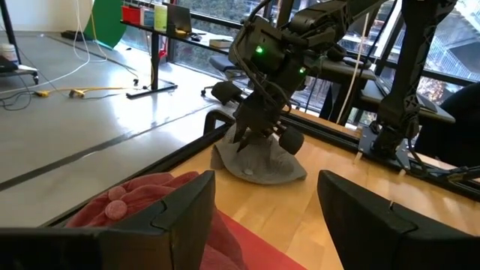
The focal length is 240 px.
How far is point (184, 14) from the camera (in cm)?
226.6
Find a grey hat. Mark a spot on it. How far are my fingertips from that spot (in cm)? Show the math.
Where the fingertips would meet: at (264, 179), depth ≈ 11.0 cm
Grey hat: at (262, 164), depth ≈ 49.0 cm
Ahead = object depth - fingertip depth = 49.0 - 11.0 = 38.0 cm
Right of the fingertips ≈ 3.1 cm
Down from the fingertips ≈ 3.7 cm
Total distance = √(ahead² + right² + down²) = √(38.0² + 3.1² + 3.7²) = 38.3 cm
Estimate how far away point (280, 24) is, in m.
1.037
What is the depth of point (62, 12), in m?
3.759
